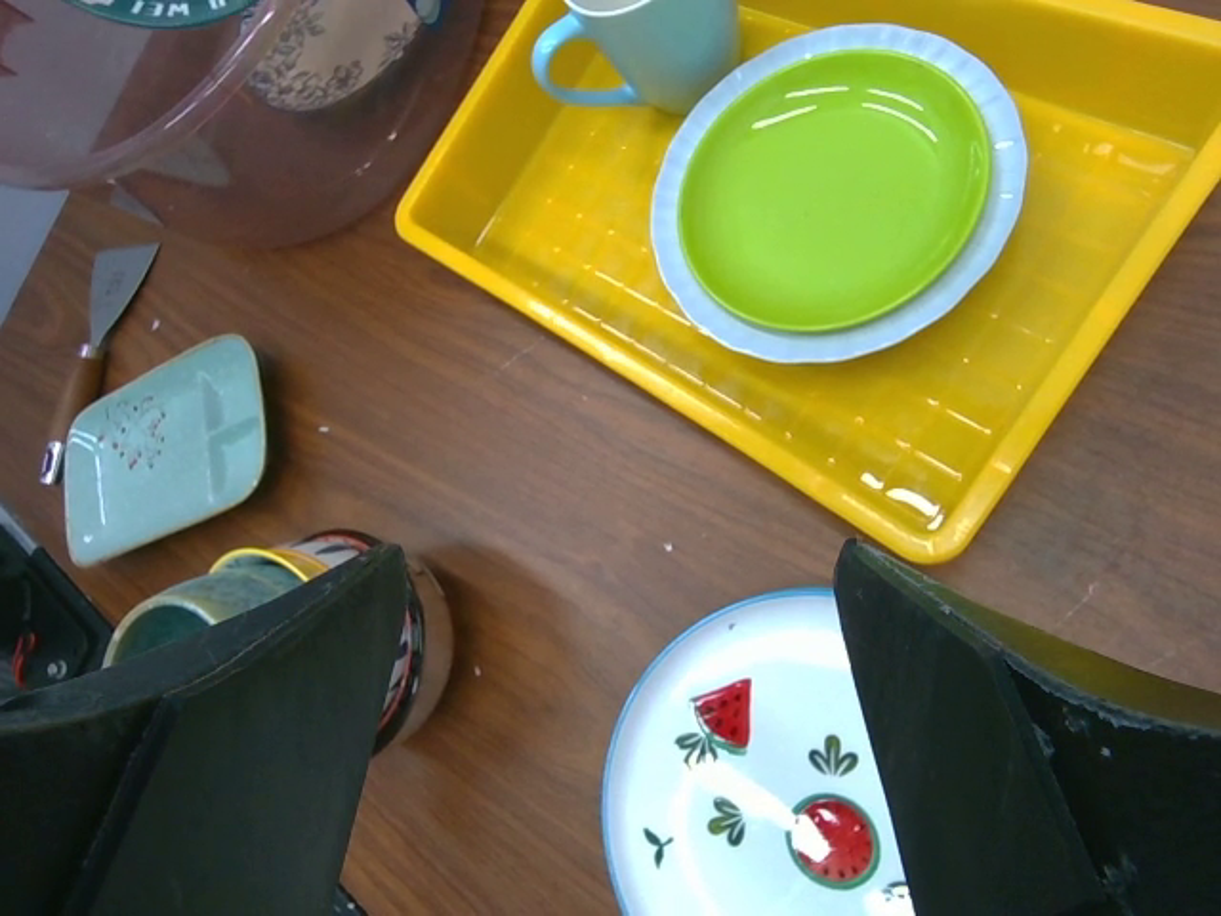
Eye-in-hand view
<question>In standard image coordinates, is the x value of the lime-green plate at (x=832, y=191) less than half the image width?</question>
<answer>No</answer>
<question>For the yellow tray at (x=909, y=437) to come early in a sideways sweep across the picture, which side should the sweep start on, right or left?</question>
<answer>Right</answer>
